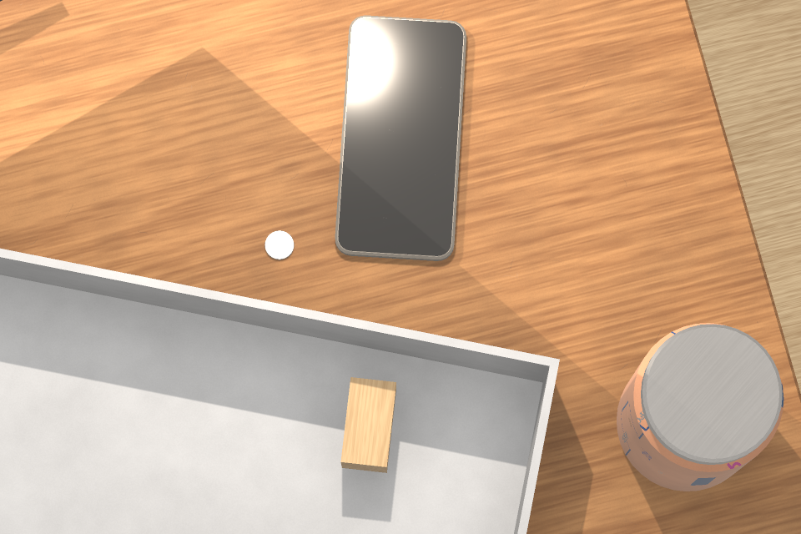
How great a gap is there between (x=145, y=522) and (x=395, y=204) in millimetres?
251

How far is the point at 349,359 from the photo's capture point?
63.46 inches

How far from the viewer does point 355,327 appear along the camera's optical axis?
1543mm

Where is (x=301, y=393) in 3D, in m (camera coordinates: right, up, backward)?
(-0.061, -0.078, -1.608)

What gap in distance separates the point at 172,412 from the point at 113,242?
11.4 cm

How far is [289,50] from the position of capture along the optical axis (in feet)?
5.414

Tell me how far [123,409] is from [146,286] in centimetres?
9.7

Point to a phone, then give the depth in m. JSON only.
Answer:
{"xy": [400, 138], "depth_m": 1.632}

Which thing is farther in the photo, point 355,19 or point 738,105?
point 738,105

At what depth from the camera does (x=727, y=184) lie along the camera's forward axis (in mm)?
1635

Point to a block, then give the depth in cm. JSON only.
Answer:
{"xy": [369, 425], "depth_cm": 157.0}

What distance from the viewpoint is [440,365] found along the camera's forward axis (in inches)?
63.44

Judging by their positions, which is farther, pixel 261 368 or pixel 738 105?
pixel 738 105

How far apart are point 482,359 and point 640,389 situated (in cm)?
11.9

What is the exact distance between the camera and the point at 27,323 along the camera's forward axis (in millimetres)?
1616

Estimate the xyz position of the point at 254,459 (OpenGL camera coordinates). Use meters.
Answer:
(-0.090, -0.118, -1.601)

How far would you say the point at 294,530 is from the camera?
1.593 metres

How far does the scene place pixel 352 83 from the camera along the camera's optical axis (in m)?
1.638
